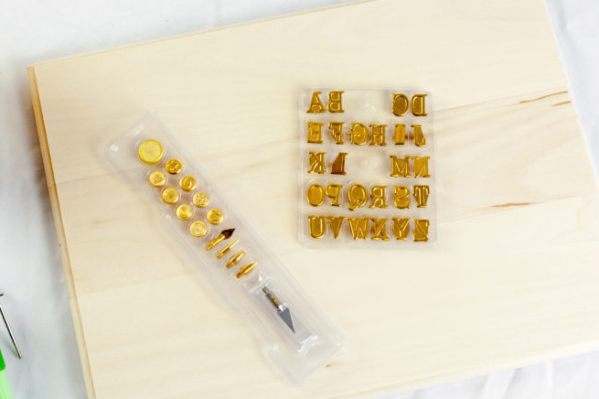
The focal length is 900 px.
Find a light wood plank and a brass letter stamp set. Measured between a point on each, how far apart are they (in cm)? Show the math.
Light wood plank: pixel (249, 150), depth ≈ 53.2 cm
Brass letter stamp set: pixel (225, 248), depth ≈ 52.0 cm
Gap across the image ≈ 5.9 cm
Depth gap = 53.2 - 52.0 = 1.2 cm
Total distance = sqrt(gap across the image^2 + depth gap^2) = sqrt(5.9^2 + 1.2^2) = 6.0 cm
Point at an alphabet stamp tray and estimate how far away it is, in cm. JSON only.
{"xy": [366, 169], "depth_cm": 53.5}
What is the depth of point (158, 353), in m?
0.52
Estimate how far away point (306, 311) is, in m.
0.52
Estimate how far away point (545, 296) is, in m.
0.53
